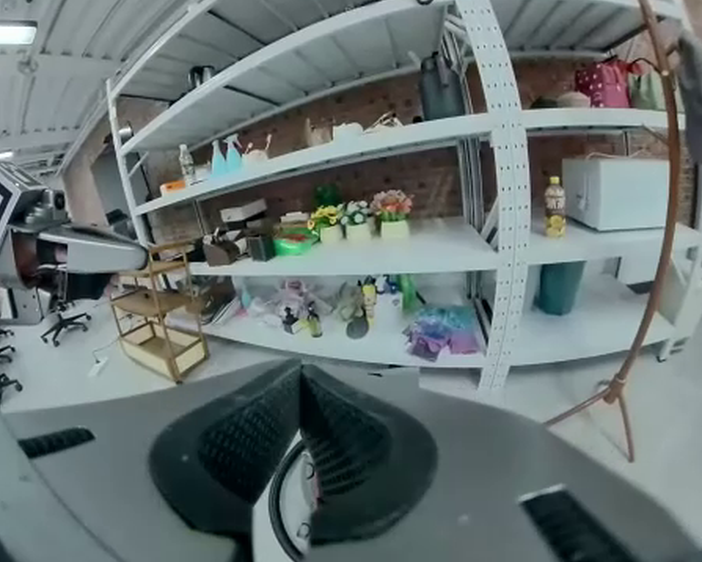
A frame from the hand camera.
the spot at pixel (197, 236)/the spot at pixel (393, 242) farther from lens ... The spot at pixel (197, 236).
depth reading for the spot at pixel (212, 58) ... 93 centimetres.
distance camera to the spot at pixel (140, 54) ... 104 centimetres.
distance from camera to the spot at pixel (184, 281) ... 145 centimetres.
